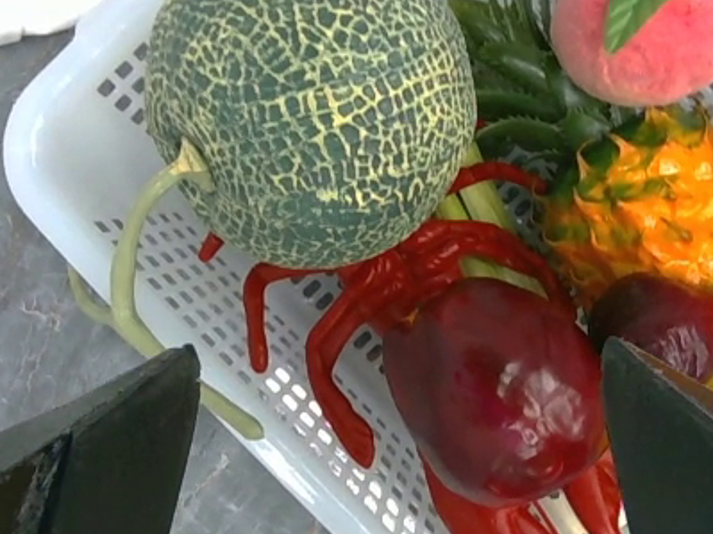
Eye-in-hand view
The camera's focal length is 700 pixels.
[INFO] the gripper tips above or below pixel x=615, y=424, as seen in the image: Above.
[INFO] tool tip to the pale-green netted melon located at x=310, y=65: 3.8 in.
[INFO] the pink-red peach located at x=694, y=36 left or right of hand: Right.
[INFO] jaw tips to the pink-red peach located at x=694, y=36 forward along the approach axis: 5.1 in.
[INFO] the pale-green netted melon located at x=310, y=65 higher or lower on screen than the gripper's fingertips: Higher.
